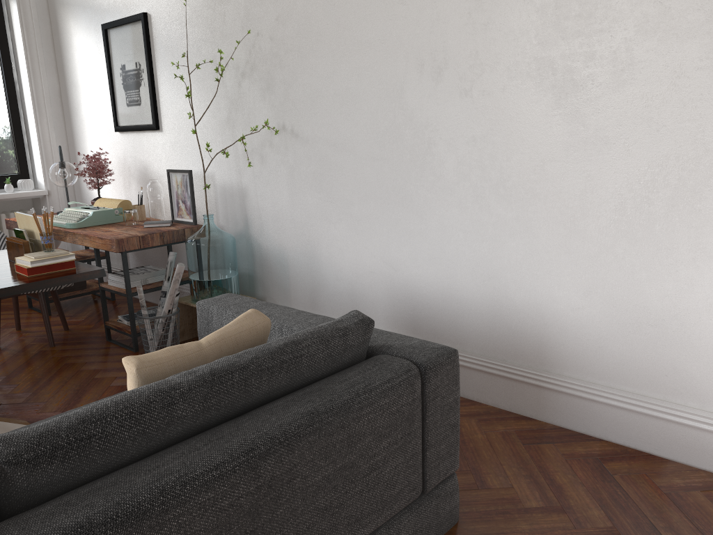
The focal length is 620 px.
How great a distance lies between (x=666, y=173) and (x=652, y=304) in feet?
1.69

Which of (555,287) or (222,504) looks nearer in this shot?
(222,504)

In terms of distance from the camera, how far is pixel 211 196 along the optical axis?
4.32m

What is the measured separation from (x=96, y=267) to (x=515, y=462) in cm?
209

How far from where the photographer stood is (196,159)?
4.36 metres

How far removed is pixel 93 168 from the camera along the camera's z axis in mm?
4814

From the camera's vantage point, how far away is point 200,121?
13.9ft

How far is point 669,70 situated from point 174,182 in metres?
3.13

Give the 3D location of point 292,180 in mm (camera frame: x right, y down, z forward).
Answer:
(-385, -605, 3729)

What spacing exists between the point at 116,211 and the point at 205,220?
938 mm

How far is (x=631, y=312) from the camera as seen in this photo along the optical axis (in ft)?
8.29

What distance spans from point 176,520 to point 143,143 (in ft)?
13.3

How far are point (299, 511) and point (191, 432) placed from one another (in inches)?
13.3

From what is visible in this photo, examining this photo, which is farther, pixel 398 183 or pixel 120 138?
pixel 120 138

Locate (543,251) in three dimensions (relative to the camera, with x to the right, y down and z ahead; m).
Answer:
(0.83, -0.13, 2.73)

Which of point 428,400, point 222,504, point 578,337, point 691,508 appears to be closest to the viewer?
point 222,504

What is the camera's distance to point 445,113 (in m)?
2.92

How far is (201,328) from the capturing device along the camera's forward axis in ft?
8.80

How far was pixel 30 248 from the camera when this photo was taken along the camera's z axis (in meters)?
3.05

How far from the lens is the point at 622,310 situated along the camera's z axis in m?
2.55

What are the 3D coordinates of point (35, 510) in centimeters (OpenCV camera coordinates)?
(-62, 45, 120)

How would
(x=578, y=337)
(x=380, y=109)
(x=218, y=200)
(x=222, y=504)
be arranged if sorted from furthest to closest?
1. (x=218, y=200)
2. (x=380, y=109)
3. (x=578, y=337)
4. (x=222, y=504)

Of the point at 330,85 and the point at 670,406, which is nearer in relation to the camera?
the point at 670,406
